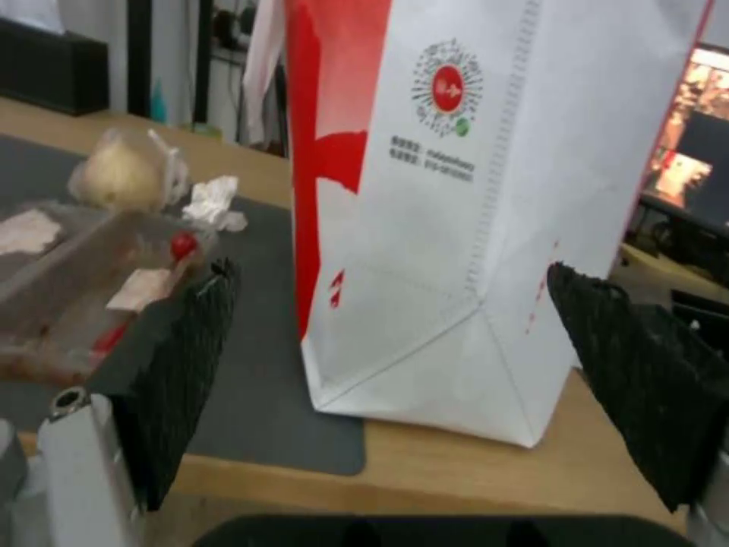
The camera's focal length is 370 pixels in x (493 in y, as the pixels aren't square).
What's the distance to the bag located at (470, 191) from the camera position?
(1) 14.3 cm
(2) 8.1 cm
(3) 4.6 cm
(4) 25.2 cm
4
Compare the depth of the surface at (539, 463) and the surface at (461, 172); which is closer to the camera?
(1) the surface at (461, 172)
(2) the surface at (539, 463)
1
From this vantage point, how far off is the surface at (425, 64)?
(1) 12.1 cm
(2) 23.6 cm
2
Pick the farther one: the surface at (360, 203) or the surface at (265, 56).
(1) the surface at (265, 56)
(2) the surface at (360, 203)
1
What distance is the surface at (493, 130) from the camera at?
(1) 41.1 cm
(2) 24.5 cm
2
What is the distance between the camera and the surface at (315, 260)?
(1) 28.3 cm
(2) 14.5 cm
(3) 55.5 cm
1
